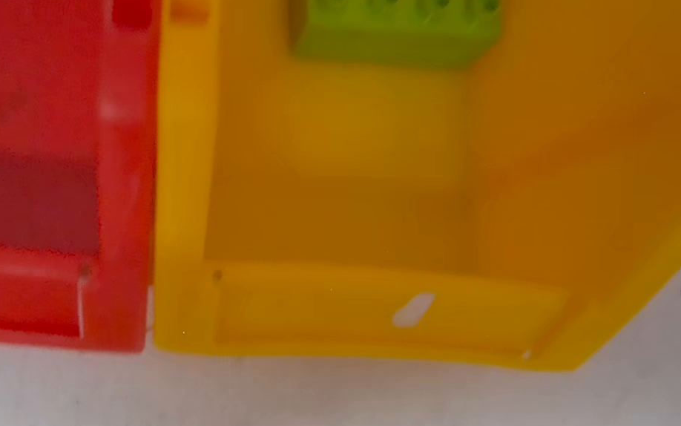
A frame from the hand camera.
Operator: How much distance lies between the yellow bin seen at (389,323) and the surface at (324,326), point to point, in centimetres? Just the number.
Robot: 1.7
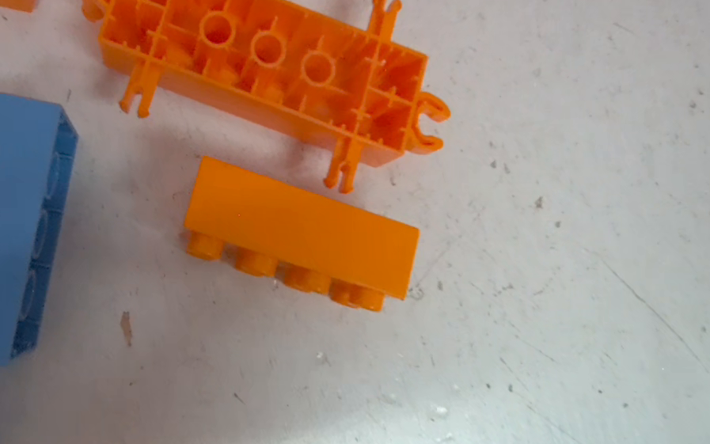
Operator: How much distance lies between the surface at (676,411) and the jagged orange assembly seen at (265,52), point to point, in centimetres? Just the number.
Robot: 18.2
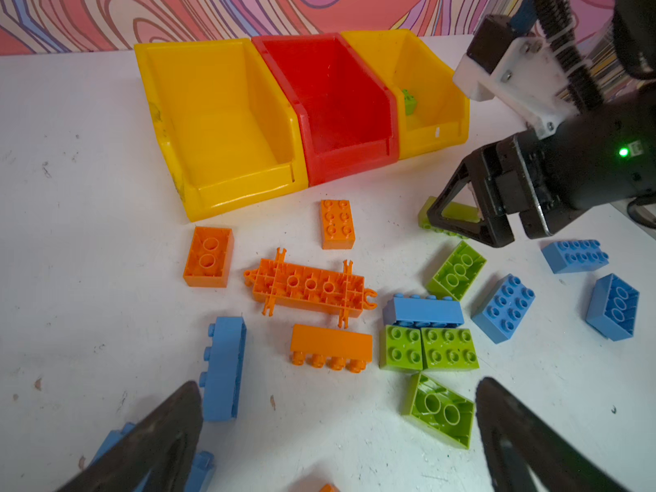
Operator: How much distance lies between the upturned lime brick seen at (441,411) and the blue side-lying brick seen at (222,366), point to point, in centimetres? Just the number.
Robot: 17.0
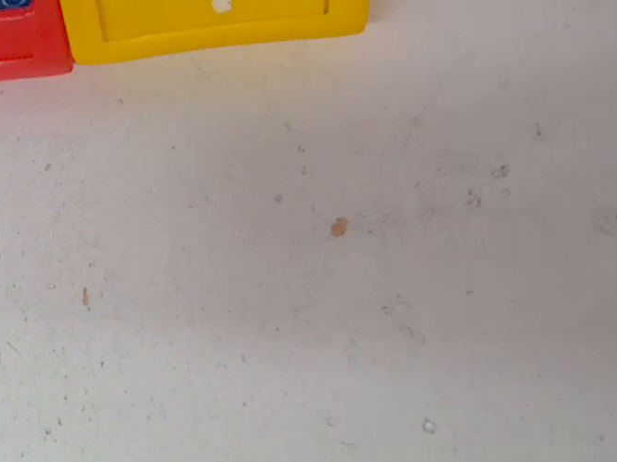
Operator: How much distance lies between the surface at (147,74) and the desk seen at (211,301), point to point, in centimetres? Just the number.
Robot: 10.5
